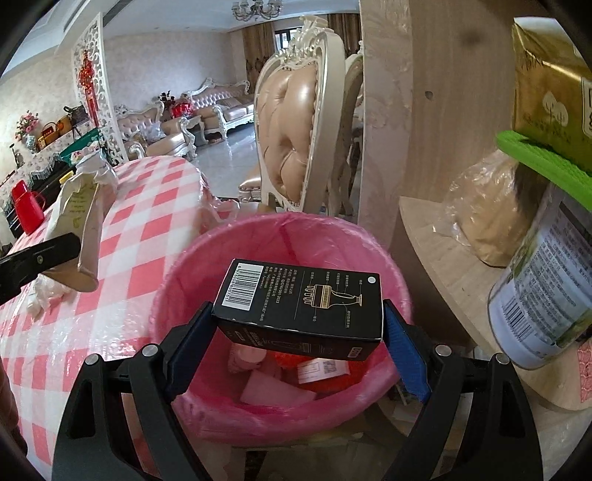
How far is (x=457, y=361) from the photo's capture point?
58mm

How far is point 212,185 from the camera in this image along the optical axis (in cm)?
235.0

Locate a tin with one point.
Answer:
[544, 307]

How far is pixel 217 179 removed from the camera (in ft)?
8.122

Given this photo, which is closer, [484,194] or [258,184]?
[484,194]

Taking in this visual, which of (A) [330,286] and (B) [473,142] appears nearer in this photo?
(A) [330,286]

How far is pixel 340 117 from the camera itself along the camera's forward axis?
1.065ft

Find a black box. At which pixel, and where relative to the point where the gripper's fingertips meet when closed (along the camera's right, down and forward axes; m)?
(302,303), offset (0.000, -0.008, -0.024)

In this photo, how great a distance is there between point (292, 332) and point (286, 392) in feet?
0.735

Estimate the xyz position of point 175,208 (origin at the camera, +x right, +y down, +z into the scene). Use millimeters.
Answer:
(-217, -63, 354)

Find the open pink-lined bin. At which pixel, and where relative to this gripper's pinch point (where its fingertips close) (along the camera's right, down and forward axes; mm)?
(185, 289), offset (-127, 13, 98)

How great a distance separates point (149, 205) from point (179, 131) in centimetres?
303.7

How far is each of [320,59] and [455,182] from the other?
356 mm

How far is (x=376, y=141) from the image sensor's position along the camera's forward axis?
25.9 cm

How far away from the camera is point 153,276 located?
0.235 metres

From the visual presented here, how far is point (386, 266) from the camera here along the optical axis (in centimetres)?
20.7

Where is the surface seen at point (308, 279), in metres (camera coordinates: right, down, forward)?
(0.005, 0.018, 0.115)

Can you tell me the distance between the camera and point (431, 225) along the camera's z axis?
222 mm

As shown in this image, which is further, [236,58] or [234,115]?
[236,58]

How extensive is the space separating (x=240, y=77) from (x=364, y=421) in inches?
248.66
